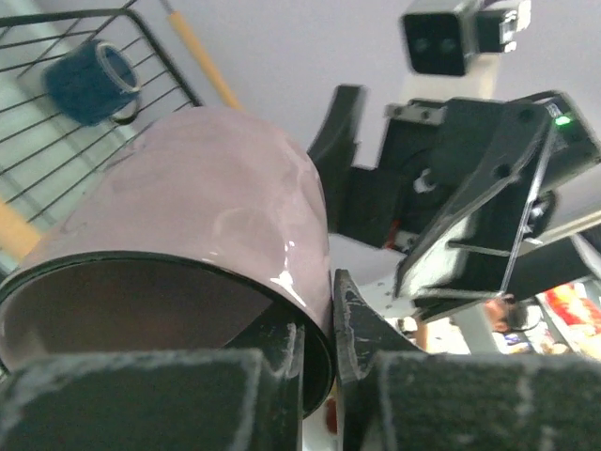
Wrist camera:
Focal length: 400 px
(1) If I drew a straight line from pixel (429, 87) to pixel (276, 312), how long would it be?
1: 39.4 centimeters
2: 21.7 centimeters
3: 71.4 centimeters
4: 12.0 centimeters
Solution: 2
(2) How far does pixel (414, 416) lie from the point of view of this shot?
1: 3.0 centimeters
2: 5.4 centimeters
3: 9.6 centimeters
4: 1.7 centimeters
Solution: 1
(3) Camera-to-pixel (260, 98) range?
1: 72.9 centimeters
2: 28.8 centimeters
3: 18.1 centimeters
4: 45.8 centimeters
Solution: 1
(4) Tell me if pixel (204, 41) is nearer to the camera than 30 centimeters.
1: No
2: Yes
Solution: 1
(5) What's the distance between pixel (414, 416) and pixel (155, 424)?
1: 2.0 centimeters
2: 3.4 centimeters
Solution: 1
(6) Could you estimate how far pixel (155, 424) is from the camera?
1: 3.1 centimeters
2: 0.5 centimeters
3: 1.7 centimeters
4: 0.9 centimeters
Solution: 1
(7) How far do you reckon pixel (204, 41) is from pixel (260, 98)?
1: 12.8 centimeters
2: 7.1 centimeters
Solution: 1
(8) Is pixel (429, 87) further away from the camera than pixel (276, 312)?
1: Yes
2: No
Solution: 1
